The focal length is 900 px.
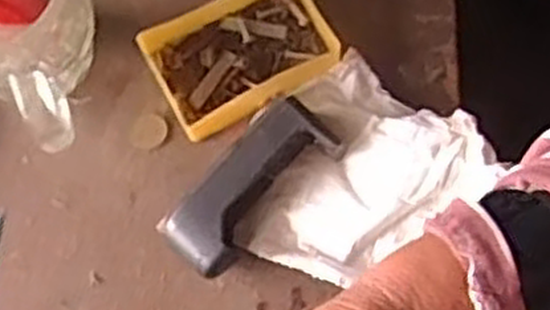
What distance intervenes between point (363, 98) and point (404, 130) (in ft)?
0.119

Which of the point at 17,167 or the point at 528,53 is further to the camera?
the point at 528,53

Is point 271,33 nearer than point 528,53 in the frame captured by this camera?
Yes

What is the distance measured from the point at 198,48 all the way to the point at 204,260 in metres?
0.123

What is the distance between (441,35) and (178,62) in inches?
5.92

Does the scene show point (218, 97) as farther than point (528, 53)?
No

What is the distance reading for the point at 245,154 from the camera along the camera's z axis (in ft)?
1.491

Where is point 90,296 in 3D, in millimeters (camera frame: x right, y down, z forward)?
(-95, 73, 473)

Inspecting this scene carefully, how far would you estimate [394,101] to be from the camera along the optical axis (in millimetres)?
489

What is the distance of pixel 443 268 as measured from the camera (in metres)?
0.323

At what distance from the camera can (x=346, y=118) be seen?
1.572ft

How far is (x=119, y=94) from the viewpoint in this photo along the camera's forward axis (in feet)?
1.654

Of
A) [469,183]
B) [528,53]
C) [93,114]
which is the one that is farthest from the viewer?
[528,53]

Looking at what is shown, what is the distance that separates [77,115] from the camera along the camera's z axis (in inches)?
19.68

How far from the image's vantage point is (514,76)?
1259mm

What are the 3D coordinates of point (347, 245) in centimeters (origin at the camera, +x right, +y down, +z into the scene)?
(3.7, 4.6, 46.0)

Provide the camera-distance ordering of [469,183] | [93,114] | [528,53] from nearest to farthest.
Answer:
[469,183] < [93,114] < [528,53]

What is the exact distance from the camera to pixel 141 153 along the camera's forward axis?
49.2 cm

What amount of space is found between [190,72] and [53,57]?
3.10 inches

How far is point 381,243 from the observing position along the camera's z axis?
1.528ft

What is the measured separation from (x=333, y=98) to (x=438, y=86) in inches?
2.34

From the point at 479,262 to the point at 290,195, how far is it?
6.81 inches

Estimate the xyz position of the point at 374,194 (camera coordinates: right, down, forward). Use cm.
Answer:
(5.1, 2.0, 46.2)
